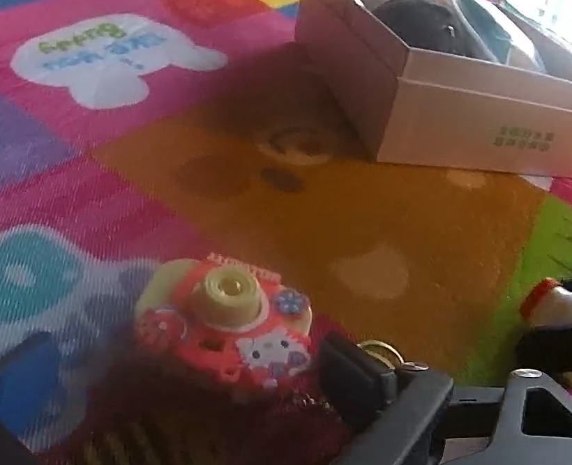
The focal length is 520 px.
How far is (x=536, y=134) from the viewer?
296 millimetres

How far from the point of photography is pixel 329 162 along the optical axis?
0.915 ft

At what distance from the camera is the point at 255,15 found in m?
0.461

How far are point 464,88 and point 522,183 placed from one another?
0.083m

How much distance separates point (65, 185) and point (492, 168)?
0.245 meters

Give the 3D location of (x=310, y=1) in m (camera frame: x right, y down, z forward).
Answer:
(0.024, -0.179, 0.379)

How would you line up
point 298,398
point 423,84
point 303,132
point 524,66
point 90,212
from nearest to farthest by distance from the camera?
1. point 298,398
2. point 90,212
3. point 423,84
4. point 303,132
5. point 524,66

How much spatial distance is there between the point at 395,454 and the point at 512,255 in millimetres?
200

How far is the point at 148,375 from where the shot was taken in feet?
0.518

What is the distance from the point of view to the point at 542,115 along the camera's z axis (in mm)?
288

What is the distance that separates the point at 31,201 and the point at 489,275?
0.693 ft

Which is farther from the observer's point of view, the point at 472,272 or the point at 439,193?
the point at 439,193

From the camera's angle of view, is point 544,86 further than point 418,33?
No

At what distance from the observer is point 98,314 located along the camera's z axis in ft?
0.564

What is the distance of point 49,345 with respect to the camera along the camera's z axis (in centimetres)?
15.4

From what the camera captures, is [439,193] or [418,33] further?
[418,33]

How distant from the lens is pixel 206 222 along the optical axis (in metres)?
0.223

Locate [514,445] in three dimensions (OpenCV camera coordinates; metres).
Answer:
(0.038, 0.033, 0.073)

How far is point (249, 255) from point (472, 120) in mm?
158

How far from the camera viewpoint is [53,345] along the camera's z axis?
156mm

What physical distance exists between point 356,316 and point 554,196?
0.192 meters

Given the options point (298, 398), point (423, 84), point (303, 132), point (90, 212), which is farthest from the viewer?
point (303, 132)

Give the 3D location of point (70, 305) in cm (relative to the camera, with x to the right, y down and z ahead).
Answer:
(-7.5, 2.7, 17.2)
